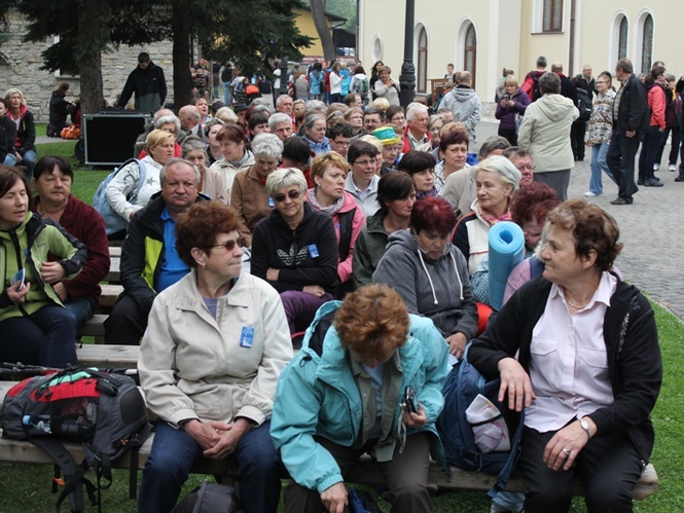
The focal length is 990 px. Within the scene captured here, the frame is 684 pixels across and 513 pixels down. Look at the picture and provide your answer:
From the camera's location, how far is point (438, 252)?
221 inches

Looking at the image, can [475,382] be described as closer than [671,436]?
Yes

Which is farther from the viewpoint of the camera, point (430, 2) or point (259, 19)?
point (430, 2)

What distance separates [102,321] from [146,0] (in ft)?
50.4

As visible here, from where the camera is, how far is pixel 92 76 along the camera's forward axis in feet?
69.4

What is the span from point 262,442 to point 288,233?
2.41 m

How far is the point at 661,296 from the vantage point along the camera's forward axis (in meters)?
9.84

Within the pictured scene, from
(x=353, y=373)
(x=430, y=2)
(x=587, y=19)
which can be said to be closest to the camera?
(x=353, y=373)

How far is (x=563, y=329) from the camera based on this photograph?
4.23 m

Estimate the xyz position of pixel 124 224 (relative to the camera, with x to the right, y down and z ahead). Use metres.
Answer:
(-1.92, -0.28, 8.74)

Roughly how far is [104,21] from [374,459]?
17.4 metres

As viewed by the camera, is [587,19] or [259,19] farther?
[587,19]

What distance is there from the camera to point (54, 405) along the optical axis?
14.7 feet

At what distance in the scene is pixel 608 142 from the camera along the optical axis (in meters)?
16.4

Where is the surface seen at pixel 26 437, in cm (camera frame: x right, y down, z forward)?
(-146, 84, 455)

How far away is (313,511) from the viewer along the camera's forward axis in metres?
4.17

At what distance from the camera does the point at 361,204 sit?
807cm

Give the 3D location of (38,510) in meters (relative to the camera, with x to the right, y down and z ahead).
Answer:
(-1.58, 1.32, 5.13)

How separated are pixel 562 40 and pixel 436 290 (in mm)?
33415

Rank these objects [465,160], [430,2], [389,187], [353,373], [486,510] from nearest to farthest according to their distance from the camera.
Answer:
1. [353,373]
2. [486,510]
3. [389,187]
4. [465,160]
5. [430,2]

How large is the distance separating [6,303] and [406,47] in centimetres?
1760

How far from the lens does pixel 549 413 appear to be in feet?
14.1

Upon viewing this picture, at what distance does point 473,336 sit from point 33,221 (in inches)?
104
